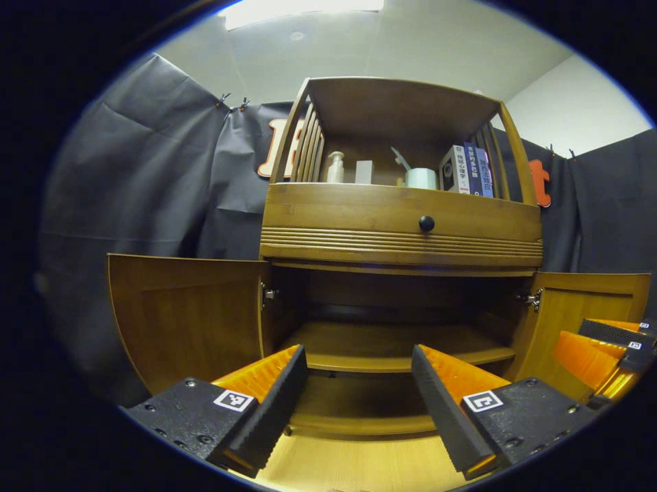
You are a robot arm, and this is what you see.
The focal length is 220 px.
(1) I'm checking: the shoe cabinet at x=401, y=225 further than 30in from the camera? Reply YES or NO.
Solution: NO
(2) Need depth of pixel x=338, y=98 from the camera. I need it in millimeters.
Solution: Approximately 513mm
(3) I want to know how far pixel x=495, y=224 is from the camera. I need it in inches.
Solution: Approximately 11.5in
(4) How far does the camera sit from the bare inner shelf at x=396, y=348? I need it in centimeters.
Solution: Approximately 42.5cm
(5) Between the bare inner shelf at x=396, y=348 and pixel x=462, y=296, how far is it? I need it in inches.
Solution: Approximately 14.5in
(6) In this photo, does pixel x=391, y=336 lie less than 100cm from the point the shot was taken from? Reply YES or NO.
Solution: YES
